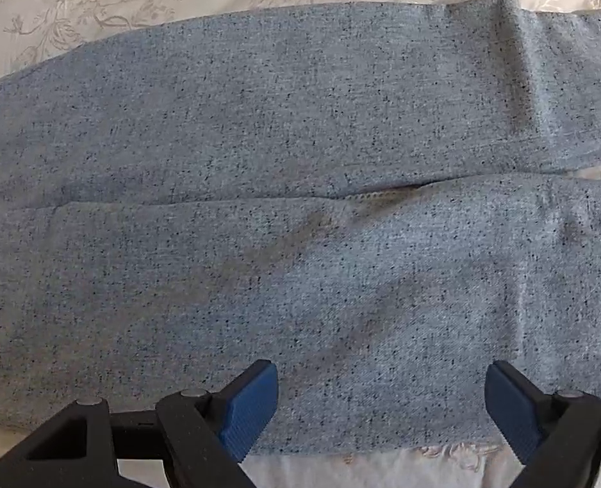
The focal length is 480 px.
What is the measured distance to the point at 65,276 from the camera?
13.91 inches

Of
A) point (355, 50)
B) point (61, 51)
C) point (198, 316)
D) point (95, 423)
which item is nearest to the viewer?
point (95, 423)

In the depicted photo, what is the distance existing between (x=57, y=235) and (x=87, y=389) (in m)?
0.13

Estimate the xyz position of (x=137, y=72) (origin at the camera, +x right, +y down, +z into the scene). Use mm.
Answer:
(-163, -165, 425)

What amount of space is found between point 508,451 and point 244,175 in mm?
268

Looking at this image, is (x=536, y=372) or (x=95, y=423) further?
(x=536, y=372)

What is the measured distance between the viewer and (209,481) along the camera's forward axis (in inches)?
2.72

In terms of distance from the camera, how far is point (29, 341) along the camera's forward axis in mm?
344

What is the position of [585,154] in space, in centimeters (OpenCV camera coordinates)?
(21.1, -7.1, 30.9)

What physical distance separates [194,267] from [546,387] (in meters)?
0.25

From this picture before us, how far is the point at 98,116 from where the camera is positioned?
0.41 m

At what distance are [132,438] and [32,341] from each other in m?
0.31

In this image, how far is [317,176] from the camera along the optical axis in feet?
1.11

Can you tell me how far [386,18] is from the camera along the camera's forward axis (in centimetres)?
38.4

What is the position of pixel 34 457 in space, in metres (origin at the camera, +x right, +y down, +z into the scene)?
(-0.054, 0.039, 0.076)

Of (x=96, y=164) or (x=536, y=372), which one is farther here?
(x=96, y=164)

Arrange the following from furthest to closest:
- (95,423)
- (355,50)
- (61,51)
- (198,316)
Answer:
1. (61,51)
2. (355,50)
3. (198,316)
4. (95,423)

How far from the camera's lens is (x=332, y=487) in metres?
0.27

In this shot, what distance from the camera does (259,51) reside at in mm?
402

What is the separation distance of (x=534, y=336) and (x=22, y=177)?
0.46 meters

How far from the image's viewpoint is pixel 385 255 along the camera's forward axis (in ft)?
0.99

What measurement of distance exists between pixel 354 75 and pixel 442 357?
0.23m

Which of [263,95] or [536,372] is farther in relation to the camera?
[263,95]
